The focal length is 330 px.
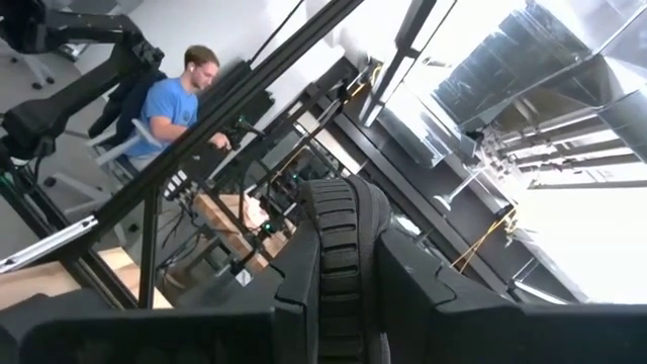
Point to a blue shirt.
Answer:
(187, 96)

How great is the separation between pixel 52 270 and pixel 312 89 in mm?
3698

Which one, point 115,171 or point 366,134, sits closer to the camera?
point 115,171

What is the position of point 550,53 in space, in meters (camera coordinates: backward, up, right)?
(-2.392, 0.929, 1.679)

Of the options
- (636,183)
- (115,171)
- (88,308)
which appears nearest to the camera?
(88,308)

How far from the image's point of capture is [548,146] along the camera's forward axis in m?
3.42

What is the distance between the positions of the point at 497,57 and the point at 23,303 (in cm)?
332.3

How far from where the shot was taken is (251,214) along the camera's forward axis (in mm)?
2078

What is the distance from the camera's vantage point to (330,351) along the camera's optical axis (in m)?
0.09

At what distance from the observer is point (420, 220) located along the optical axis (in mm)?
4550

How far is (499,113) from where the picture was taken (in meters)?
3.39

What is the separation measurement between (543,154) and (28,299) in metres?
4.19

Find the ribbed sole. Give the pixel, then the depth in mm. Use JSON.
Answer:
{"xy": [344, 243], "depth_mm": 90}

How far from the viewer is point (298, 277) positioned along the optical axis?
0.07 m

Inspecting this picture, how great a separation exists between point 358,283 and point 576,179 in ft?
13.88

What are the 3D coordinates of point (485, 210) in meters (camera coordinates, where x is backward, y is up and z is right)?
(-4.535, -0.428, 2.268)

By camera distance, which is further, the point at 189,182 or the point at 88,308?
the point at 189,182

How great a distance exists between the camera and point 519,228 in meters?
4.39

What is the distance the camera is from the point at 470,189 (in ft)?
15.02
